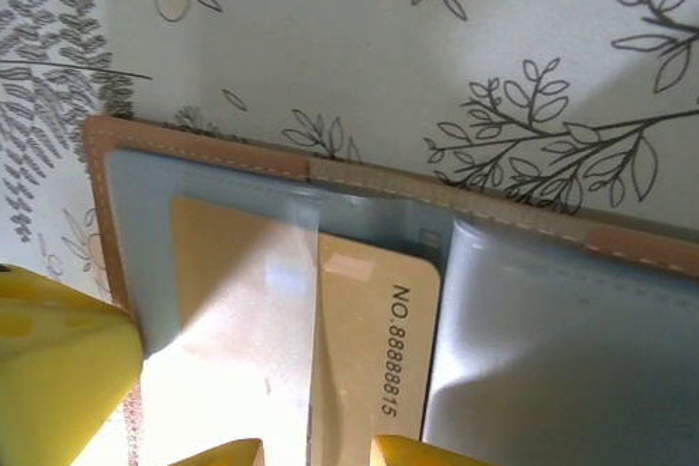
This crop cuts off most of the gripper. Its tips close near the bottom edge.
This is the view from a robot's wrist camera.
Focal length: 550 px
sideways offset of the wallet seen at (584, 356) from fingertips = Right 4 centimeters
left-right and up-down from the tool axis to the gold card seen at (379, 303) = Right 1 centimeter; up 3 centimeters
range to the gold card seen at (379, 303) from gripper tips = 3 centimeters
